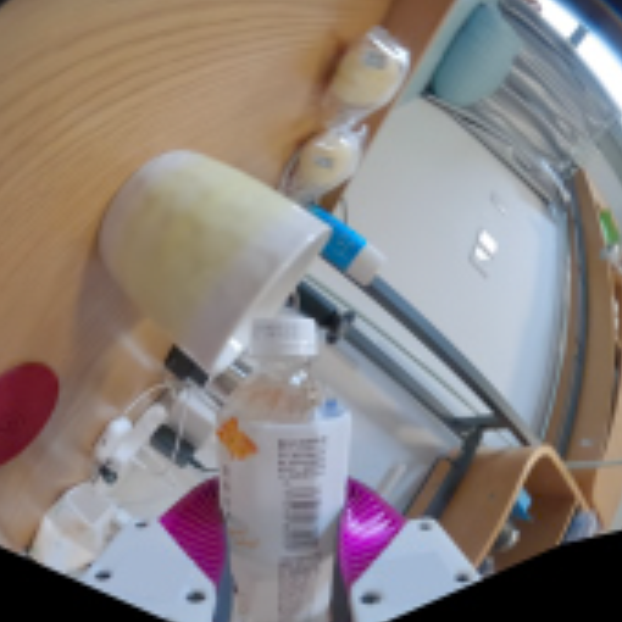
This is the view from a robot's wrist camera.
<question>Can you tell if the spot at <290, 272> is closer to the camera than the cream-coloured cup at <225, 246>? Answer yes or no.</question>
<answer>No</answer>
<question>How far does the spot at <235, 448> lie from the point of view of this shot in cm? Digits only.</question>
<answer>9.8</answer>
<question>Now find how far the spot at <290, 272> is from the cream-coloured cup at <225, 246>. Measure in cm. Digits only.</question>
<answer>8.0</answer>
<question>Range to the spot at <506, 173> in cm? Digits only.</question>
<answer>117.4</answer>
